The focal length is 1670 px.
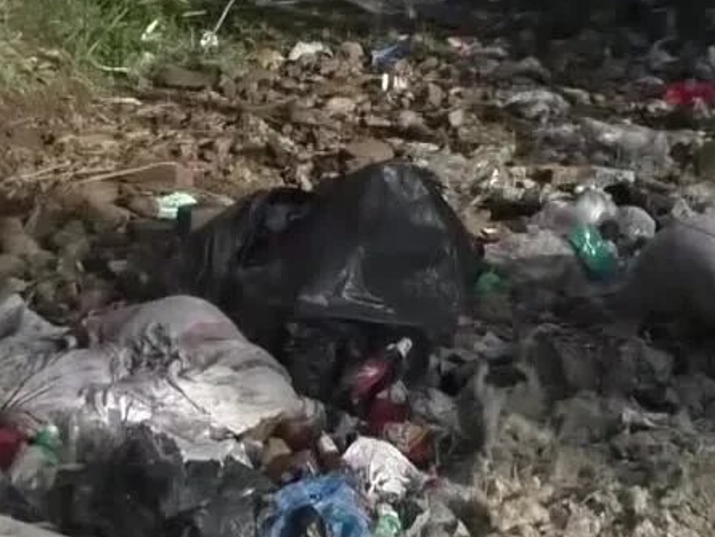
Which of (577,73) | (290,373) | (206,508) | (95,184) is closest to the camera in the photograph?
(206,508)

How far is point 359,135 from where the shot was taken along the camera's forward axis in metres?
4.76

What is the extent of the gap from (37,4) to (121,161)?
1.02 meters

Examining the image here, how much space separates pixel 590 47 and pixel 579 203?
172 centimetres

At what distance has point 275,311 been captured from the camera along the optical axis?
337cm

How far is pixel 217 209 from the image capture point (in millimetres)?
4116

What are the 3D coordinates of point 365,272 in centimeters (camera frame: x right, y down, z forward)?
(2, 1, 337)

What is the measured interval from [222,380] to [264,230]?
20.7 inches

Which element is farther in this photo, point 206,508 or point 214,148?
point 214,148

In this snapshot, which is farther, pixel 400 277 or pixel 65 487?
pixel 400 277

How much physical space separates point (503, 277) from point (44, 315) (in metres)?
1.02

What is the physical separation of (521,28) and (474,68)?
1.69 ft

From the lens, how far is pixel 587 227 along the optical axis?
390 centimetres

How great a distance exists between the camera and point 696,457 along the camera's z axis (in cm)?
298

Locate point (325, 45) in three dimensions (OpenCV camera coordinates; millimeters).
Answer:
(-108, -743, 5624)

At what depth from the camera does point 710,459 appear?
9.79 feet

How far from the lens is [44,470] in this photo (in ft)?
9.61

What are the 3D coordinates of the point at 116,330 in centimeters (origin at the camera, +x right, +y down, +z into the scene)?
(-47, 12, 328)

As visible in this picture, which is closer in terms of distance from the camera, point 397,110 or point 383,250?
point 383,250

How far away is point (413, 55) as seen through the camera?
5529 millimetres

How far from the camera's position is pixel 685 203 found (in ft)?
13.7

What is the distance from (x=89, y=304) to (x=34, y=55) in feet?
5.55

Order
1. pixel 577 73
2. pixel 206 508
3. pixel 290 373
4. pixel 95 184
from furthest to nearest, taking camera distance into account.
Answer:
pixel 577 73, pixel 95 184, pixel 290 373, pixel 206 508
